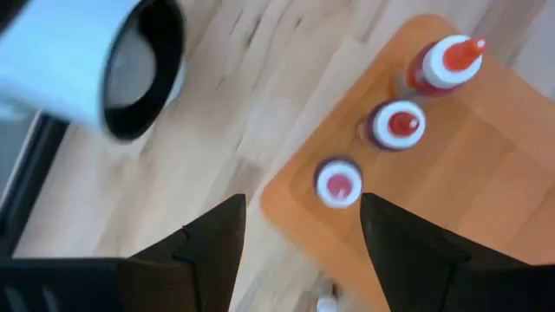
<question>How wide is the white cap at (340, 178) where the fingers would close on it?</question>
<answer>27 mm</answer>
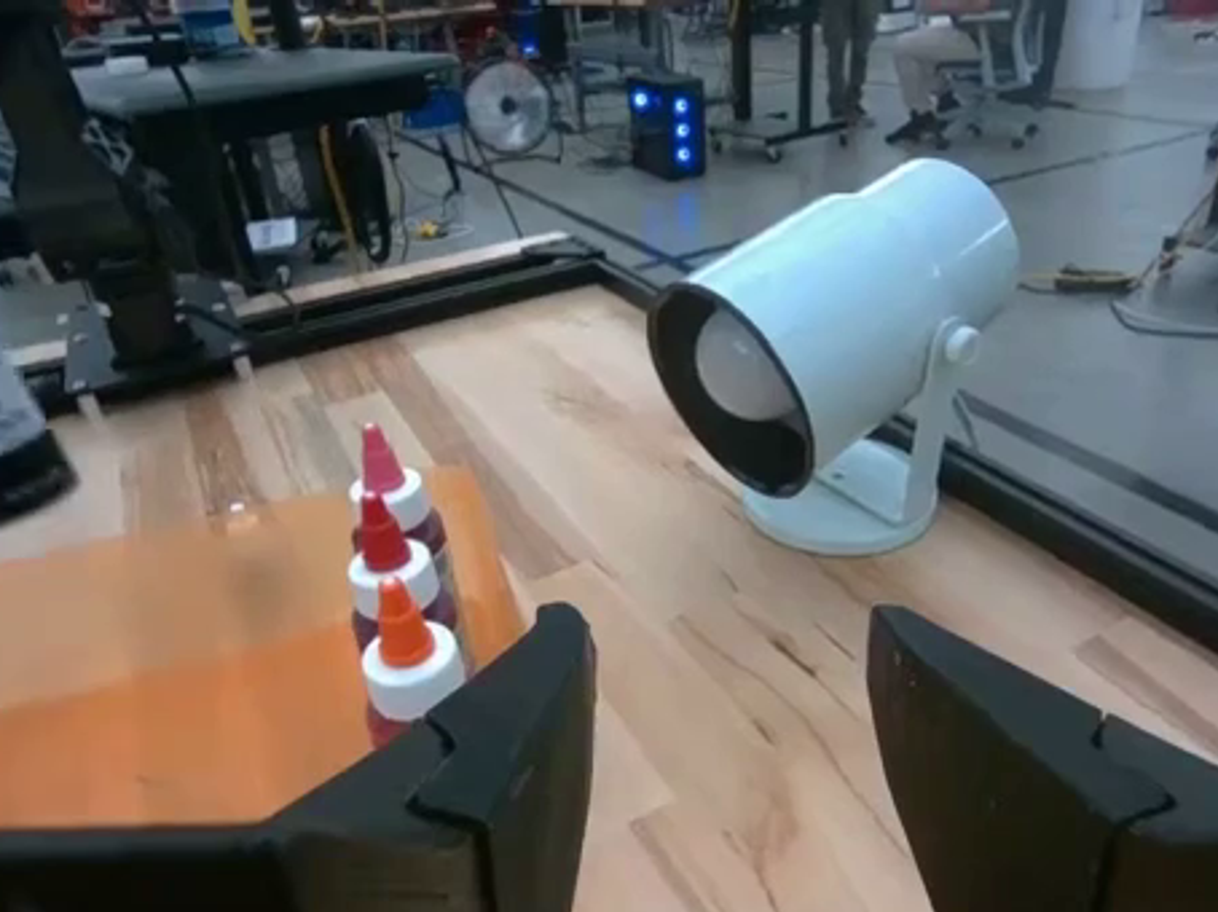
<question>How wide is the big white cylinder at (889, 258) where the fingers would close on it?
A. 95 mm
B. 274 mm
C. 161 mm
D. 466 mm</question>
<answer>A. 95 mm</answer>
